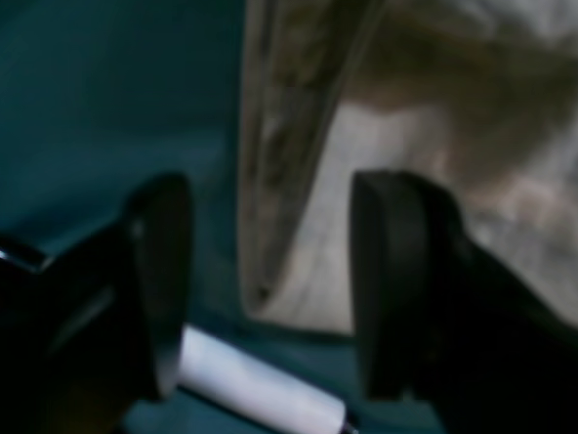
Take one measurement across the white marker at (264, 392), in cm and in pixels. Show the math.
Real size ≈ 1.7 cm
Opposite edges: (250, 420), (277, 367)
Apparent size = sqrt((277 - 250)^2 + (420 - 367)^2) = 59 px
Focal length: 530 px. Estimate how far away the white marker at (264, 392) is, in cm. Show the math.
Depth = focal length * real size / apparent size = 530 * 1.7 / 59 = 15.3 cm
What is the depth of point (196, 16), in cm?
14.4
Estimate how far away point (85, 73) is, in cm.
14.8
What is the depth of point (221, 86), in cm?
14.9
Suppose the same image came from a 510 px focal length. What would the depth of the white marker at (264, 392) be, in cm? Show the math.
Depth = focal length * real size / apparent size = 510 * 1.7 / 59 = 14.7 cm
